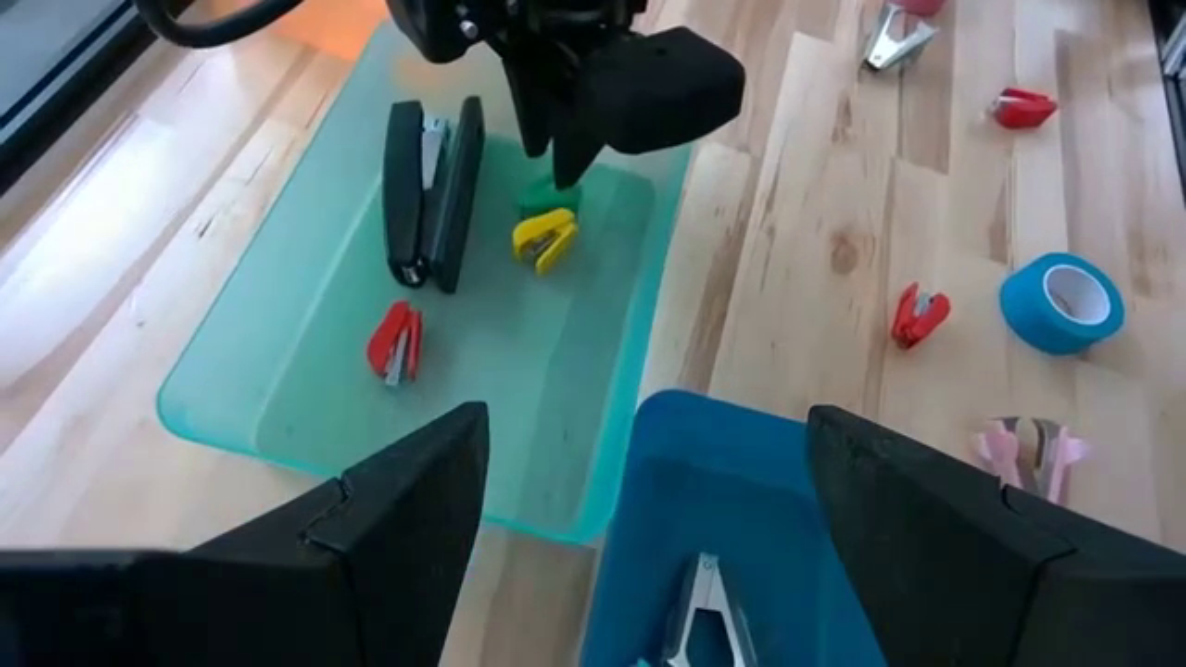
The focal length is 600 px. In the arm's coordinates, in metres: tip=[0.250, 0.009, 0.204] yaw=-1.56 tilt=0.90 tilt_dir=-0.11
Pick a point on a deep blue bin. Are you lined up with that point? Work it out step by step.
Deep blue bin: pixel (742, 501)
Going straight down, the gripper lands at: (555, 602)
Offset right in the image ≈ 0.096 m
Offset up in the image ≈ 0.050 m
Image right, in the arm's axes = (cos(yaw), sin(yaw)) = (cos(-1.56), sin(-1.56)) = (0.011, -1.000)
Image up, in the arm's axes = (-sin(yaw), cos(yaw)) = (1.000, 0.011)
Move = offset right × image right + offset up × image up = 0.096 × (0.011, -1.000) + 0.050 × (1.000, 0.011) = (0.051, -0.095) m
Target = tip + move = (0.250, 0.009) + (0.051, -0.095) = (0.301, -0.086) m
Distance to move = √(0.051² + (-0.095)²) = 0.108 m
Lined up (within 0.02 m)? 0.108 ≥ 0.02, so no
